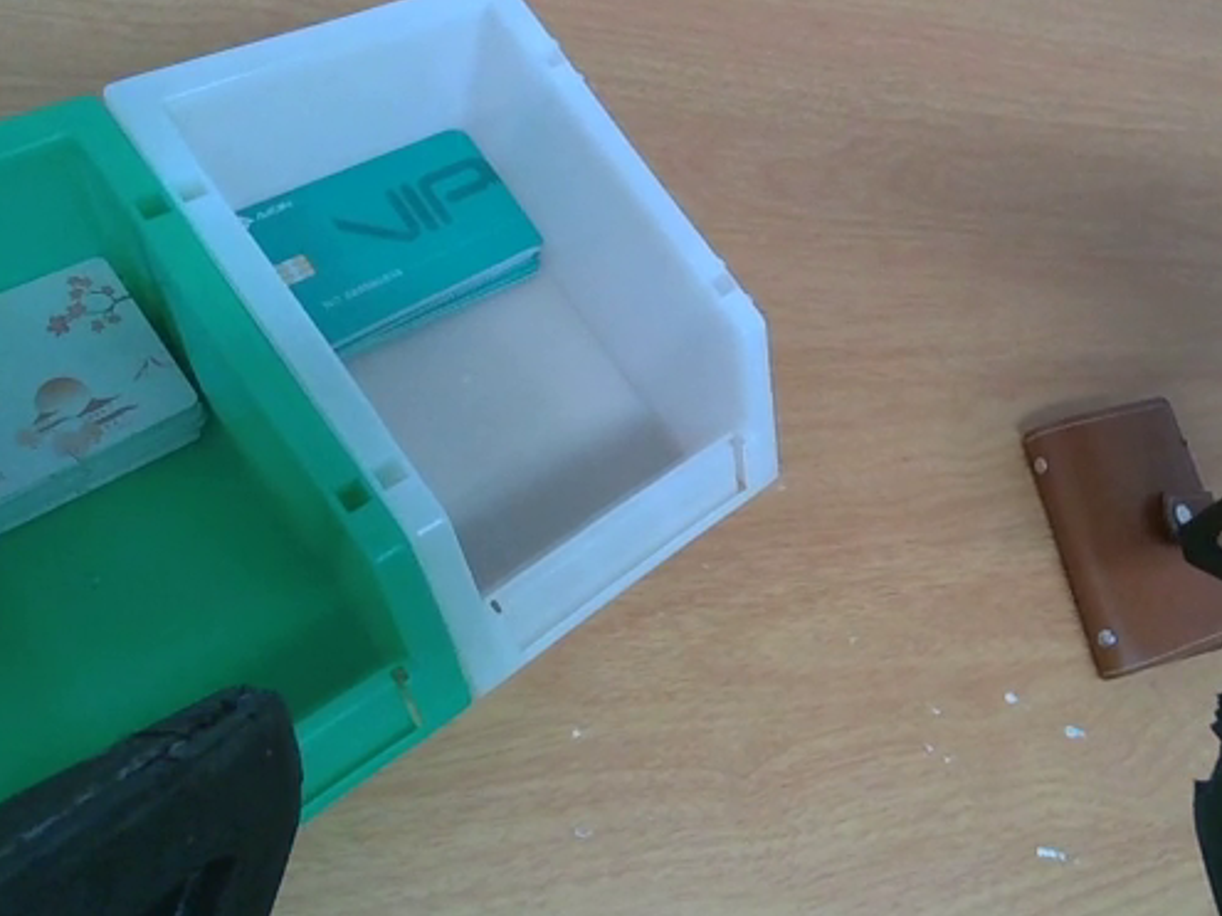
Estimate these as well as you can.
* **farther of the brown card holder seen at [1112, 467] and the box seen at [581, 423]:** brown card holder
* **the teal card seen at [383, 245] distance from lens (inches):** 12.5
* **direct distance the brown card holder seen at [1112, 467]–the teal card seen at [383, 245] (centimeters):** 29.9
